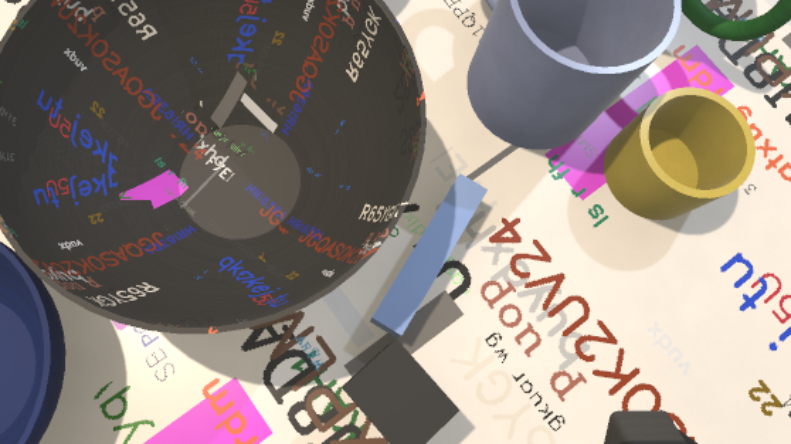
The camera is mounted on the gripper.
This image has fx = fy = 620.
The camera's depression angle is 75 deg.
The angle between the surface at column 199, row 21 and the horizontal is 58 deg.
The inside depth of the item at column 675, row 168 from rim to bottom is 40 millimetres.
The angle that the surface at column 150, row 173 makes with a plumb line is 44 deg.
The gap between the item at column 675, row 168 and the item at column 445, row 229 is 69 millimetres.
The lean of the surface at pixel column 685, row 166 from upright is 90 deg.
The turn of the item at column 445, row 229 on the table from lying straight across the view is 59 deg.
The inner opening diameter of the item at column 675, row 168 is 47 millimetres.
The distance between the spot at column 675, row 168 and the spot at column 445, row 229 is 134 millimetres.
